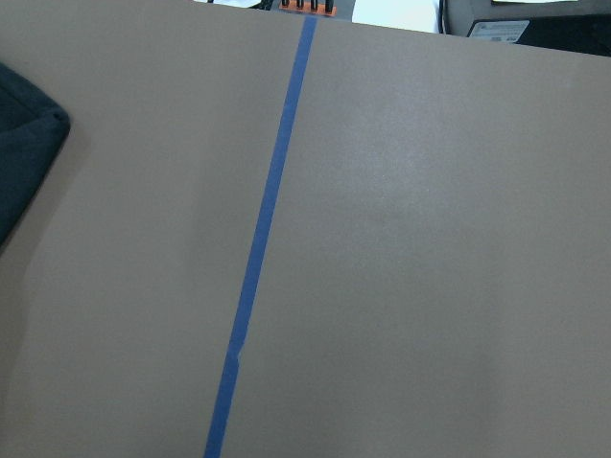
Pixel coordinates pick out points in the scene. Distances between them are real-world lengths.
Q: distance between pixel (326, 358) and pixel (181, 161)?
17.6 centimeters
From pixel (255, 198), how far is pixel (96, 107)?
14.7 centimeters
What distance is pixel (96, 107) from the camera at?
34.4 centimeters
